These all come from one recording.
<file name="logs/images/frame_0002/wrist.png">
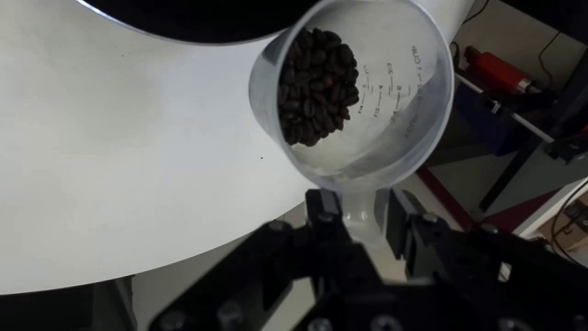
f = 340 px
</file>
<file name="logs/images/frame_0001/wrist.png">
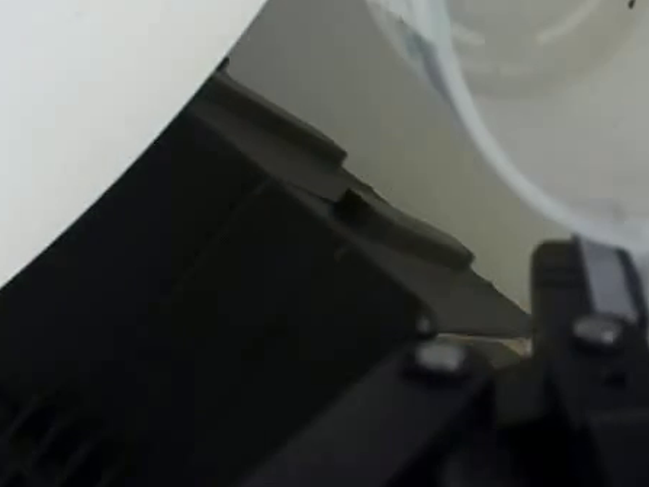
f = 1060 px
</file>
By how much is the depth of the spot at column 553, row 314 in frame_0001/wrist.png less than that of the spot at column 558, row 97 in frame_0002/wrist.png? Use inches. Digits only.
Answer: 9.9
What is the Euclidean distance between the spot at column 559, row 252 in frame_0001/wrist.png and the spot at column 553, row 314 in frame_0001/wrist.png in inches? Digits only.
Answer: 1.0
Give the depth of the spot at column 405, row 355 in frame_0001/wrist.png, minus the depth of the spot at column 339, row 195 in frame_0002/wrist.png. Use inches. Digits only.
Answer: -1.7
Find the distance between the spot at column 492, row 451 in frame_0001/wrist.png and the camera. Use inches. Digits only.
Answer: 4.6
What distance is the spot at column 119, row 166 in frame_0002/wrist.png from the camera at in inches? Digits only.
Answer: 15.1
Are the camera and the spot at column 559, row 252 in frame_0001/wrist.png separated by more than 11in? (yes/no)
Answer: no
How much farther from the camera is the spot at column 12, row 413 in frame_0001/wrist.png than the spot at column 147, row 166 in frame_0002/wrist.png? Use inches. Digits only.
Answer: 20.1
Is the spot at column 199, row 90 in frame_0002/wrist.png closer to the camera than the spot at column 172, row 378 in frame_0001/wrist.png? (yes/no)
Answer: yes
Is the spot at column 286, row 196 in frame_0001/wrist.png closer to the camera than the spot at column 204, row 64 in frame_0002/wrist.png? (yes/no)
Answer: no
